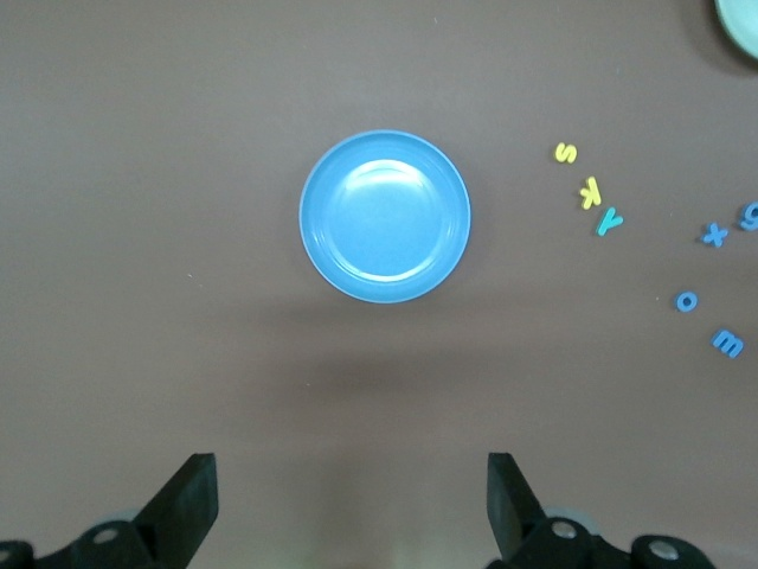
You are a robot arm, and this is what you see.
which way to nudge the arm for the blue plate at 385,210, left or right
It's right for the blue plate at 385,210.

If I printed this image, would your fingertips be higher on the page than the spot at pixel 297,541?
Yes.

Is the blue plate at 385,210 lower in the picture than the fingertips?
No.

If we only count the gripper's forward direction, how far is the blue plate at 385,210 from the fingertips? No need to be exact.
Close to 391 mm.

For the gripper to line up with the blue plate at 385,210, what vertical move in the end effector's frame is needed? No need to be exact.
I'd say 122 mm up.

